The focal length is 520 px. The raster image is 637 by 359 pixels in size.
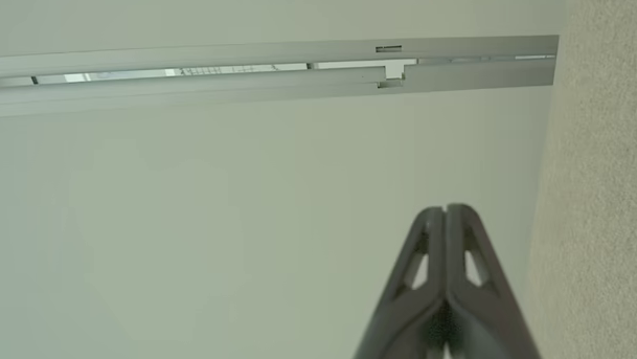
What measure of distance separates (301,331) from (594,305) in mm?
667

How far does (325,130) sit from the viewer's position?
69.2 centimetres

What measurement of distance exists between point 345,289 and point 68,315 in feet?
1.458

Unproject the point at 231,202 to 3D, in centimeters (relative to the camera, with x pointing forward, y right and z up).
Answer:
(76.4, -11.8, -3.3)

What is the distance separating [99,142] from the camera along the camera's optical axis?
72.9 centimetres

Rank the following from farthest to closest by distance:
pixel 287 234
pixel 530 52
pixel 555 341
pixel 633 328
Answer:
pixel 287 234 → pixel 530 52 → pixel 555 341 → pixel 633 328

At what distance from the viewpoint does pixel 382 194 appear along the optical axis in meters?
0.738

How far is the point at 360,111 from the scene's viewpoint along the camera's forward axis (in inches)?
26.52

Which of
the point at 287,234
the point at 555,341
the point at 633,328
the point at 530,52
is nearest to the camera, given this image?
the point at 633,328

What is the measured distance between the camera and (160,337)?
0.930 meters

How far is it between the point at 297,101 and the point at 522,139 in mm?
313

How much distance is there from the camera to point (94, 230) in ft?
2.655

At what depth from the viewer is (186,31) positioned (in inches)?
24.96

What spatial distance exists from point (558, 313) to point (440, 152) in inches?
14.61

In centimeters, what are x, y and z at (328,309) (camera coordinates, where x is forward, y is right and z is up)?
(86.9, 1.9, -21.7)

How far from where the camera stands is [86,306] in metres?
0.894

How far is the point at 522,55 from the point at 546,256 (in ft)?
1.107

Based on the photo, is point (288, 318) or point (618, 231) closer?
point (618, 231)

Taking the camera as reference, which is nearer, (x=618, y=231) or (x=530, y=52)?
(x=618, y=231)

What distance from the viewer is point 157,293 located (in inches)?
34.30

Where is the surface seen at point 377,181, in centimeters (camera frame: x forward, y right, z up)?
(72.9, 8.3, -0.4)

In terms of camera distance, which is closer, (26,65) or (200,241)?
(26,65)

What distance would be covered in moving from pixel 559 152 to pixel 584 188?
0.056m
